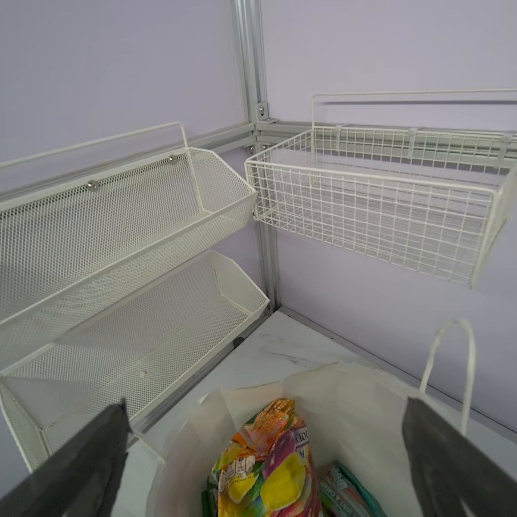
To keep the teal packet @ column 345, row 492 in the shot while discarding one half, left or right, which half goes?
a) right
b) left
-> b
Going to the teal packet @ column 345, row 492 and then back again, does the gripper move leftward first, in the camera's view?
a) yes
b) no
-> b
